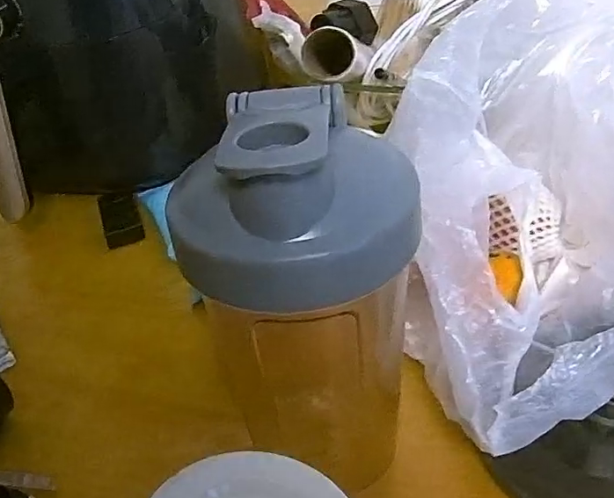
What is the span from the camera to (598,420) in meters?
0.312

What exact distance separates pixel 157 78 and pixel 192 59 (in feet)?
0.119

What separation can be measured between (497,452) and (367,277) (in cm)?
12.6

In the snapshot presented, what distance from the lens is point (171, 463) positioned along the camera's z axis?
0.348 m

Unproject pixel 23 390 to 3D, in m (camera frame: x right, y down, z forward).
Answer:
(-0.189, 0.090, 0.404)

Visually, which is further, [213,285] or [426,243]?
[426,243]

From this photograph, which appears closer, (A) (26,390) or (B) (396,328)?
(B) (396,328)

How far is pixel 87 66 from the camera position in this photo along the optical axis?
0.507 metres

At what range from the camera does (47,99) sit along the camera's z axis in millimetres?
521

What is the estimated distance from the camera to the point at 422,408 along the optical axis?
1.182ft

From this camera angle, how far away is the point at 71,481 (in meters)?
0.342

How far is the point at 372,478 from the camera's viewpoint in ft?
0.998

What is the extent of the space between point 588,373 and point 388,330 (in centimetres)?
10.3

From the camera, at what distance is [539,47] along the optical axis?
378 mm

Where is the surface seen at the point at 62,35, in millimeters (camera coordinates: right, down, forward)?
(-189, -179, 487)

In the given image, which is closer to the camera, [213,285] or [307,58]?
[213,285]

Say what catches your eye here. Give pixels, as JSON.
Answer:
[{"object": "clear shaker bottle", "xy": [295, 311]}]

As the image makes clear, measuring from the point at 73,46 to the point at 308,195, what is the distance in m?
0.380
